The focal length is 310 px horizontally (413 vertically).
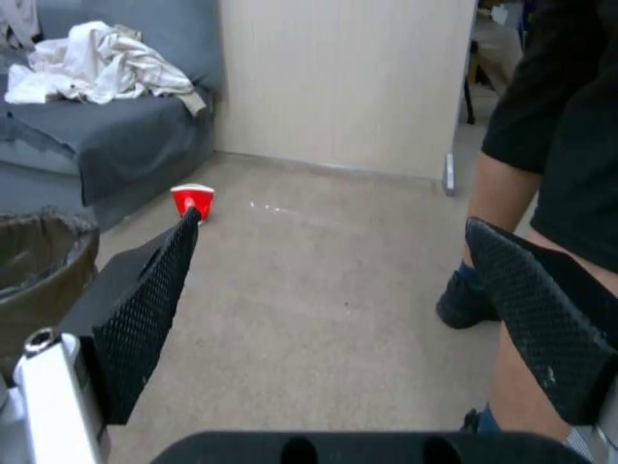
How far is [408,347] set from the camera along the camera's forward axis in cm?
72.6

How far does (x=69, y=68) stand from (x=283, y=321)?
46.36 inches

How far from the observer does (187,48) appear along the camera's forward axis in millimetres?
1393

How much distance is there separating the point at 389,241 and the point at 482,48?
1546 millimetres

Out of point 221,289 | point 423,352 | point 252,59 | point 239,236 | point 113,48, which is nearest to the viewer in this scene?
point 423,352

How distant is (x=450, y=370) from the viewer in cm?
68.0

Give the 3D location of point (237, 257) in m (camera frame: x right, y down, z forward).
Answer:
(-0.236, 0.053, 1.001)

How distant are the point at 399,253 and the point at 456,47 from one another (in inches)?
28.52

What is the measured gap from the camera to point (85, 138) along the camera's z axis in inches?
37.32

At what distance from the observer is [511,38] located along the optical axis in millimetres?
1930

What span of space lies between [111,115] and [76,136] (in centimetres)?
16.7

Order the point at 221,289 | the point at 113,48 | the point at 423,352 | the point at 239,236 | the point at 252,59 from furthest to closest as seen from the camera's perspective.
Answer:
the point at 252,59 → the point at 113,48 → the point at 239,236 → the point at 221,289 → the point at 423,352

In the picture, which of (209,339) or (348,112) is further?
(348,112)

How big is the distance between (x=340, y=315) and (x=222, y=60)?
3.850 feet

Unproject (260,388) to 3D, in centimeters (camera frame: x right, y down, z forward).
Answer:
(-10.5, 23.5, 64.9)

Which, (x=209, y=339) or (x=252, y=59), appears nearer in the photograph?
(x=209, y=339)

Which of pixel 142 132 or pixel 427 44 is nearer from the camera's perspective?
pixel 142 132

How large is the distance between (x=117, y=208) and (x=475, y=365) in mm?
1172

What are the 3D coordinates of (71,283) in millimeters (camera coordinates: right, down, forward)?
(-397, 59, 516)

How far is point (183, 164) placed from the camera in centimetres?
142.3

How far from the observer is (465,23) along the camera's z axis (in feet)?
4.032

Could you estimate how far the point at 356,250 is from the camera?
1.027 m

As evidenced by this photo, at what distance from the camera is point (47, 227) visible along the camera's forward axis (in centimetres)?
62.5
